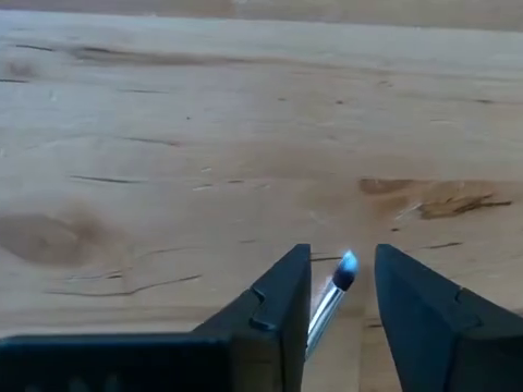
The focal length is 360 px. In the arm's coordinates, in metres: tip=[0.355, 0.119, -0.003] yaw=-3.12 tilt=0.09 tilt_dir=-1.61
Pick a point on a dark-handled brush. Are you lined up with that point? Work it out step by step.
Dark-handled brush: at (330, 294)
Spot straight below the gripper: (346, 253)
Offset right in the picture: about -0.004 m
Offset up in the picture: about -0.014 m
Picture right, in the arm's axes = (cos(yaw), sin(yaw)) = (cos(-3.12), sin(-3.12)) = (-1.000, -0.022)
Picture up, in the arm's axes = (-sin(yaw), cos(yaw)) = (0.022, -1.000)
Move = offset right * picture right + offset up * picture up = -0.004 * (-1.000, -0.022) + (-0.014) * (0.022, -1.000) = (0.004, 0.014) m
Goal = tip + move = (0.355, 0.119) + (0.004, 0.014) = (0.359, 0.133) m
Distance to move = sqrt(0.004^2 + 0.014^2) = 0.015 m
Lined up (within 0.02 m)? 0.015 < 0.02, so yes
